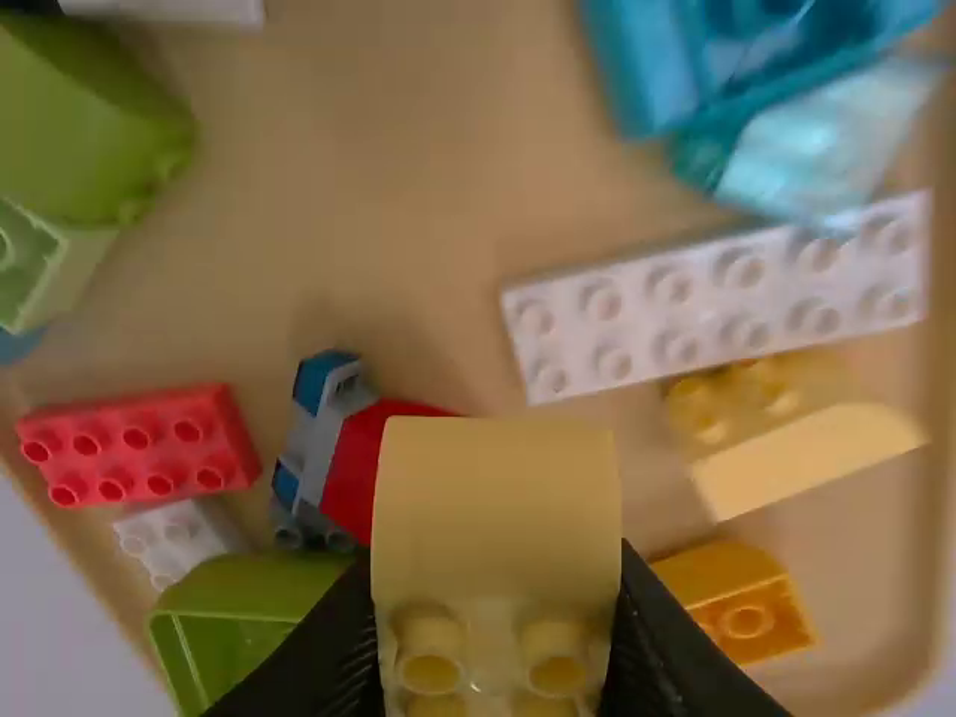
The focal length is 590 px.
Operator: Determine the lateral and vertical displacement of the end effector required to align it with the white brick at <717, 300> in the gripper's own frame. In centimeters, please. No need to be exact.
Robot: right: 6, then up: 2
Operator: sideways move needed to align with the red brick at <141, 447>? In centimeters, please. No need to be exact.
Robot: left: 10
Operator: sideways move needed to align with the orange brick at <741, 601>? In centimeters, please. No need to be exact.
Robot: right: 7
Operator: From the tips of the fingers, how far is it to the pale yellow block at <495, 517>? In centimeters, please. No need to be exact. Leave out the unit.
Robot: 2
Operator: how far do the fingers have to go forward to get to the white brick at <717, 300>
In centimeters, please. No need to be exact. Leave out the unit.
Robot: 7
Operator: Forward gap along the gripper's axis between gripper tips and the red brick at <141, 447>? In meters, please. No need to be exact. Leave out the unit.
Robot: 0.07
